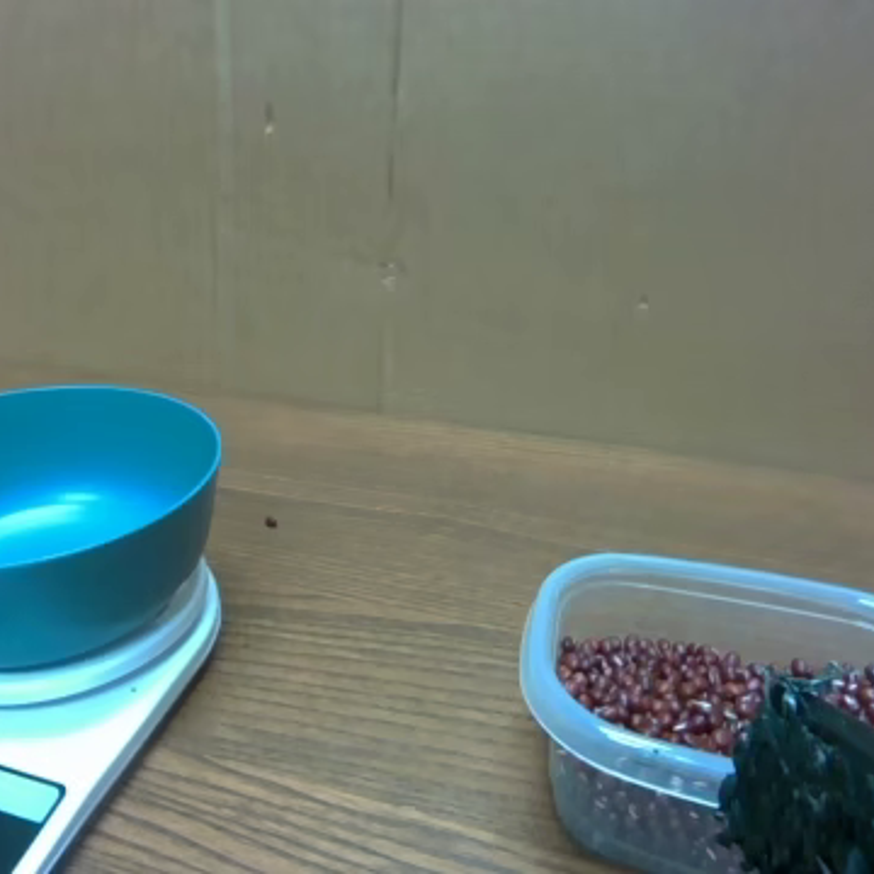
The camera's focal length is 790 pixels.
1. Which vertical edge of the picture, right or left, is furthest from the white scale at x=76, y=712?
right
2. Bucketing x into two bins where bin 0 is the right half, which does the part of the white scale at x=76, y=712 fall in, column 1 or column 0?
column 1
